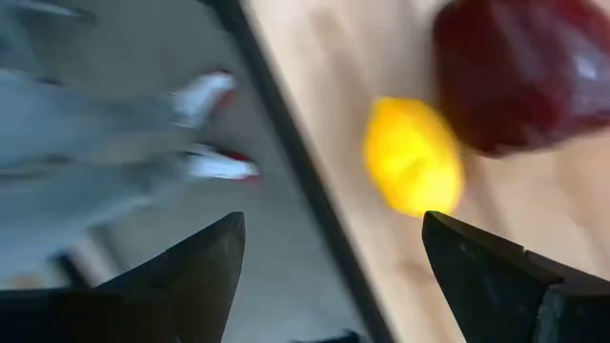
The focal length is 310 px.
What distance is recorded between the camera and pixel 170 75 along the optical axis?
1.068m

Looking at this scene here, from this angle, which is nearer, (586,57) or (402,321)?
(586,57)

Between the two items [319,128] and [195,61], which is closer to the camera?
[319,128]

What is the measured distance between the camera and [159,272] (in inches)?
2.55

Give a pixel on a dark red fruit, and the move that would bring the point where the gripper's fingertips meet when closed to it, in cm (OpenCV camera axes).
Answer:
(519, 71), offset (7.0, -5.7, 0.9)

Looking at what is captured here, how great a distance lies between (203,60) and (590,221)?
1072 mm

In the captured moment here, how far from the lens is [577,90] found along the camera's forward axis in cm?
11.5

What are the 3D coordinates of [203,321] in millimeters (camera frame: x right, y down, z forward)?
(-26, 36, 74)

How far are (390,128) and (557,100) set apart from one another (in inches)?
2.57

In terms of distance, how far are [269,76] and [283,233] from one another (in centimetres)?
90.3

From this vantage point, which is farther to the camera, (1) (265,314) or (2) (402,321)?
(1) (265,314)

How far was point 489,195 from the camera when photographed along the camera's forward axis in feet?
0.608

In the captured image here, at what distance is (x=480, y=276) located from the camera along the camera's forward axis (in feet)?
0.252

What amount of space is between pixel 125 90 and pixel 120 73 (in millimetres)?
59

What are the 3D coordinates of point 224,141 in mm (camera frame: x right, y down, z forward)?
(-294, -106, 1049)

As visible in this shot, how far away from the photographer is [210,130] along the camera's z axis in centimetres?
105.4

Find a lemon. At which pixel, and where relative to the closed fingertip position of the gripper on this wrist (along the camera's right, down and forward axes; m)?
[412, 157], offset (0.039, -0.026, 0.041)

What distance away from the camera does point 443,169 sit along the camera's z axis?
0.493 ft

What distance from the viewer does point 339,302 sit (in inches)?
41.26
